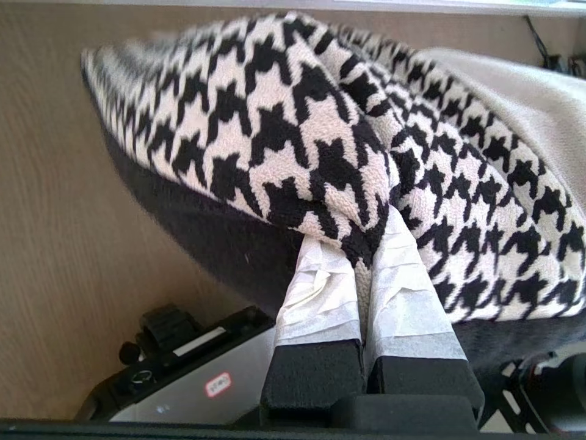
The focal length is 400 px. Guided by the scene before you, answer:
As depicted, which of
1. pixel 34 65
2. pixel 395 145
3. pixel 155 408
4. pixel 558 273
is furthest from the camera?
pixel 34 65

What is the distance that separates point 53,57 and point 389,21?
73.2 centimetres

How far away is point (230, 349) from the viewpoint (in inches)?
19.44

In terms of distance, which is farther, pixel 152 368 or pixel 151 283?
pixel 151 283

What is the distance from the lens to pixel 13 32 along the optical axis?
0.570 m

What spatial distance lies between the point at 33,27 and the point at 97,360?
0.515 metres

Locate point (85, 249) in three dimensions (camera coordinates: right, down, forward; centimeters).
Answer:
(-33.3, 4.8, 65.7)

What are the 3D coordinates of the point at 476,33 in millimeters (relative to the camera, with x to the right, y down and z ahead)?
(550, -557, 1145)

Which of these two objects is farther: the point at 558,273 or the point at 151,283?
the point at 151,283

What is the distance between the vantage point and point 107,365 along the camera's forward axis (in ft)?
2.243

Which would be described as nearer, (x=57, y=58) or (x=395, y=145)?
(x=395, y=145)

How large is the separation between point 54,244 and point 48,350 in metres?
0.165

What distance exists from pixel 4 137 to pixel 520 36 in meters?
1.428

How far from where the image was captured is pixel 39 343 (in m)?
0.626

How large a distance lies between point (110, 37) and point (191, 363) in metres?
0.510

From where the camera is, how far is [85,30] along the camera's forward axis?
2.005 feet

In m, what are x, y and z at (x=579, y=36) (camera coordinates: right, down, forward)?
(1.099, -0.702, 1.438)

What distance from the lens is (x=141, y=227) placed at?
2.321 feet

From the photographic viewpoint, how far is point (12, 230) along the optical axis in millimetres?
597

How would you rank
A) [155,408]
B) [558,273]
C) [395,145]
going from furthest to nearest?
[155,408] → [558,273] → [395,145]

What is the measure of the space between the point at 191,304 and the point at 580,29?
1.709 meters

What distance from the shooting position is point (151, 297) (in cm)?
72.5

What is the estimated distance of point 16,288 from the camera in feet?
1.984
